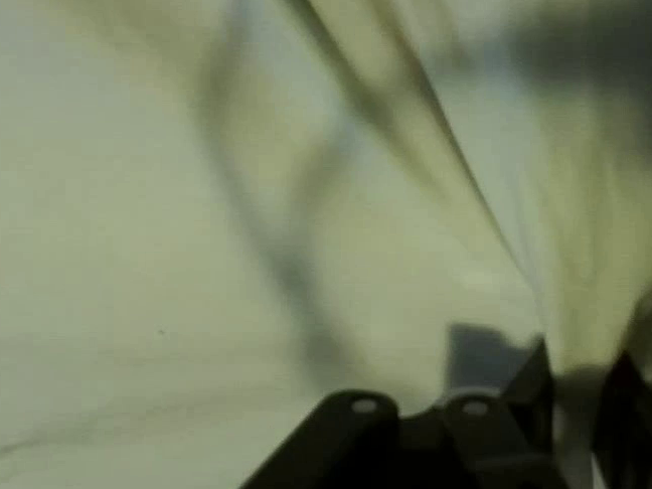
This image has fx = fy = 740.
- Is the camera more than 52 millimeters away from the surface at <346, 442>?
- Yep
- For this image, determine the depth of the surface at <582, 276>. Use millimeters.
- About 124 millimeters
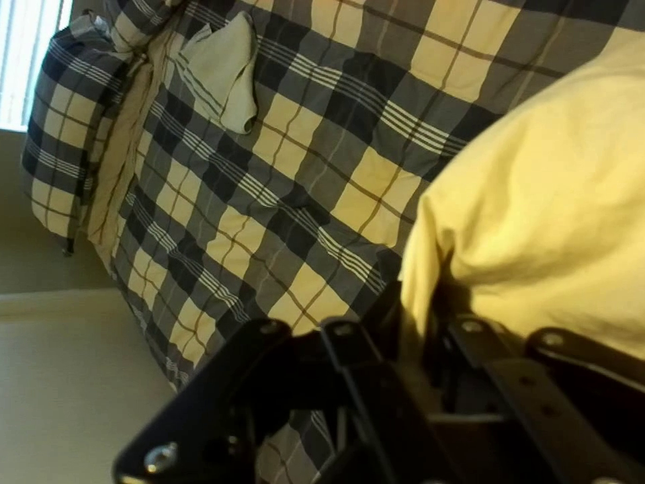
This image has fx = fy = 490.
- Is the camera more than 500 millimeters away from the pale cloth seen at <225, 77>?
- Yep
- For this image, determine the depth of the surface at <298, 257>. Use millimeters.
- About 1084 millimeters
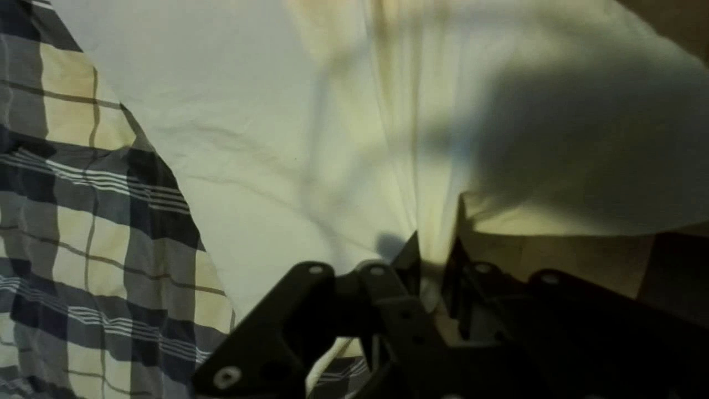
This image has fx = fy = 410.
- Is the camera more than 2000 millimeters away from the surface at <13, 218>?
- Nope
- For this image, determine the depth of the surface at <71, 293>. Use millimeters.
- About 812 millimeters
